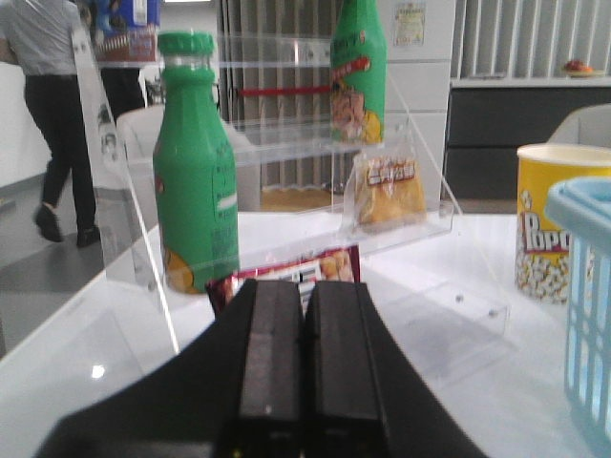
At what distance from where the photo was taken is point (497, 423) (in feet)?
1.266

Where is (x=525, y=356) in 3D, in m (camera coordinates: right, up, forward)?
(0.220, -0.150, 0.475)

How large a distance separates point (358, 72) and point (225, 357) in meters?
0.484

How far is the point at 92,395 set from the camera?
0.427 meters

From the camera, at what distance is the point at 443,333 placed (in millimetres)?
518

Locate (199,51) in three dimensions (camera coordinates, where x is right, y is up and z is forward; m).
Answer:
(-0.080, 0.117, 0.350)

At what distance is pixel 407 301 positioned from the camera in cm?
59.2

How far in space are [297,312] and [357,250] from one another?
330mm

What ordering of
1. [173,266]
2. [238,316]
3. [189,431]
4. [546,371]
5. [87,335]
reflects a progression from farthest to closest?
[87,335], [546,371], [173,266], [238,316], [189,431]

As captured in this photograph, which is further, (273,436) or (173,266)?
(173,266)

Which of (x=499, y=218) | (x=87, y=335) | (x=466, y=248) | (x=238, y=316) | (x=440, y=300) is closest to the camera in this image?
(x=238, y=316)

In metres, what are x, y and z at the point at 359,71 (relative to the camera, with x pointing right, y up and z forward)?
(0.060, 0.154, 0.526)

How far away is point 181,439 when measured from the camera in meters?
0.062

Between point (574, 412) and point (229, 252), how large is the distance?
312 millimetres

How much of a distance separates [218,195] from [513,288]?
43.6cm

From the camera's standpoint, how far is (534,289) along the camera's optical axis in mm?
588

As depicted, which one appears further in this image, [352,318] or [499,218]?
[499,218]

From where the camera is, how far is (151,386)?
0.238 feet

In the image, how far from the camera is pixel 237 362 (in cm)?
8.2

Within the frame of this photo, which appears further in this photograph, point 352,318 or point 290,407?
point 352,318

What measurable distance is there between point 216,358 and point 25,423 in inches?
16.14

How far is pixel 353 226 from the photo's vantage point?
513mm
